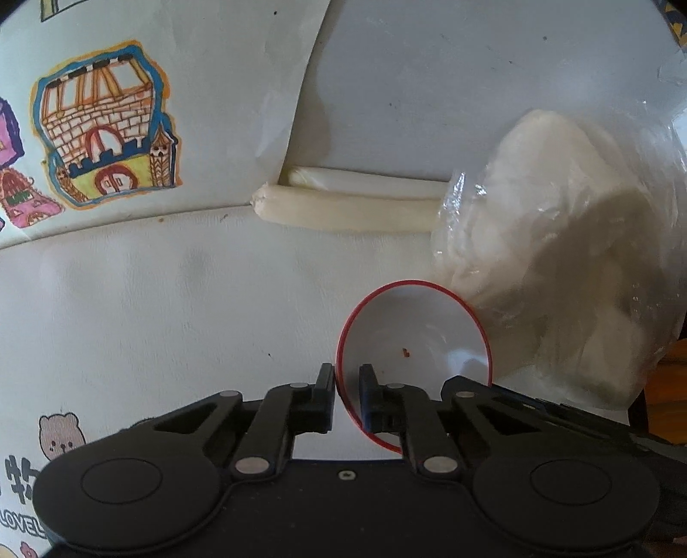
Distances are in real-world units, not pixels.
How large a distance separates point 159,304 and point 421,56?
195 millimetres

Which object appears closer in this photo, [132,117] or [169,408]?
[132,117]

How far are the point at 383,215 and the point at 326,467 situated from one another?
0.556ft

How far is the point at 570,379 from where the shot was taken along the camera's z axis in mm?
179

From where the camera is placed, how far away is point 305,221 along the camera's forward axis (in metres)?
0.19

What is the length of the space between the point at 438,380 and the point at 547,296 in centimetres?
8.2

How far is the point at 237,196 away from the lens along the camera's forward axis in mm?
184

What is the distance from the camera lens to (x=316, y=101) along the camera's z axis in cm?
14.1

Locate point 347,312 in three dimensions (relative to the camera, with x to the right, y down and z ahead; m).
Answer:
(0.001, 0.010, 0.195)

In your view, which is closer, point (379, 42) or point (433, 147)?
point (379, 42)

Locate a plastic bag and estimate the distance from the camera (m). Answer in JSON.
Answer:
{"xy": [558, 266], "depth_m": 0.134}

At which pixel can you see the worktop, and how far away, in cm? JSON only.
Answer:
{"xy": [172, 309], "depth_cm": 16.6}

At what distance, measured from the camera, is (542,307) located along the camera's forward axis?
17.1 cm

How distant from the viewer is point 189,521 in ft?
0.13

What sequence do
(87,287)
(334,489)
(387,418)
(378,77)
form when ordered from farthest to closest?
1. (87,287)
2. (378,77)
3. (387,418)
4. (334,489)

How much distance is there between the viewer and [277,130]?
0.15 meters

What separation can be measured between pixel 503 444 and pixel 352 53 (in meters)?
0.16

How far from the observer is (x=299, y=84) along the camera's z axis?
12.7cm

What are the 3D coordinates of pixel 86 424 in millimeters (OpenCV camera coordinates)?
(-151, 75, 129)
